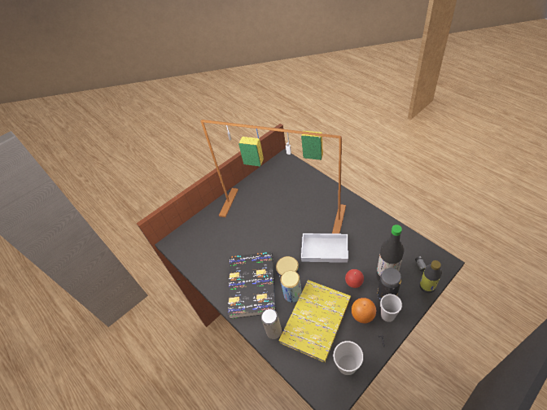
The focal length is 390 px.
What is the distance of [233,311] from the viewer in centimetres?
136.5

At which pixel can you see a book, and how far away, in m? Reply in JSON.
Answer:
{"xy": [251, 285], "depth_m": 1.422}

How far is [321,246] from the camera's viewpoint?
1518 millimetres

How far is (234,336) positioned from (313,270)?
39.23 inches

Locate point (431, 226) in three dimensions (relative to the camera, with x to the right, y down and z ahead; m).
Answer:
(1.069, 0.147, 2.529)

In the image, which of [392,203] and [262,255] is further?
[392,203]

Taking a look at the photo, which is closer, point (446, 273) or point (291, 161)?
point (446, 273)

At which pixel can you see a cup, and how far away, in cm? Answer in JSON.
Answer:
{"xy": [347, 357], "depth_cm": 123.8}

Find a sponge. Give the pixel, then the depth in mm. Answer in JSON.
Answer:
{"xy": [251, 151], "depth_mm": 1367}

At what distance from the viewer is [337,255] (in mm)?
1486

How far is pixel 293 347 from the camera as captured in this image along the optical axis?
1.280m

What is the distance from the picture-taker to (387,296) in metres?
1.266

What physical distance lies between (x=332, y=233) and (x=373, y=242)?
165mm

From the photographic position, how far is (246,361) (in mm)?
2136

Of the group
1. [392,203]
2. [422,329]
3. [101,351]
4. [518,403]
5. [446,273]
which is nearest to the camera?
[518,403]

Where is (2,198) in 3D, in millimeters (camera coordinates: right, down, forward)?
(-1030, -26, 1567)

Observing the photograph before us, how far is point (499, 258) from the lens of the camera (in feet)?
7.606

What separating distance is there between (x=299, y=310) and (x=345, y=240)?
349 millimetres

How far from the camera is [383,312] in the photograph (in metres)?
1.250

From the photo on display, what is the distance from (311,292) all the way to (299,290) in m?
0.063
